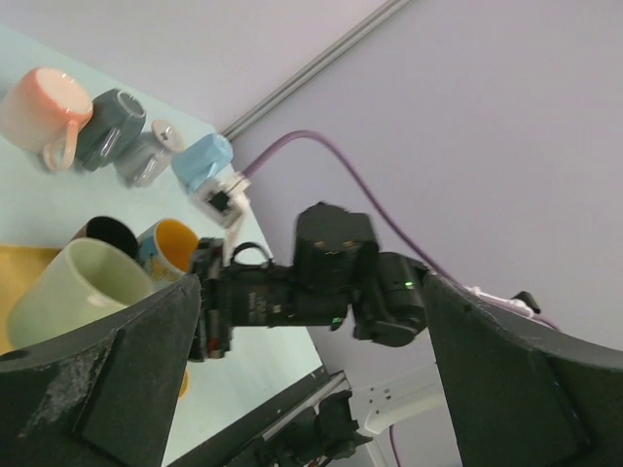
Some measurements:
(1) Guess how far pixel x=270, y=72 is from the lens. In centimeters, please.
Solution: 96.6 cm
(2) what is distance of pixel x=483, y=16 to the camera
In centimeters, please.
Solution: 85.6 cm
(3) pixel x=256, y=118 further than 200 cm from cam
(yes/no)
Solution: no
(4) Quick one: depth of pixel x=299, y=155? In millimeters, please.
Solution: 1032 mm
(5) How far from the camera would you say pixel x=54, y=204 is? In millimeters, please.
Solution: 503 mm
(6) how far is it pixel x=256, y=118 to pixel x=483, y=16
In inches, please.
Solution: 24.1 in
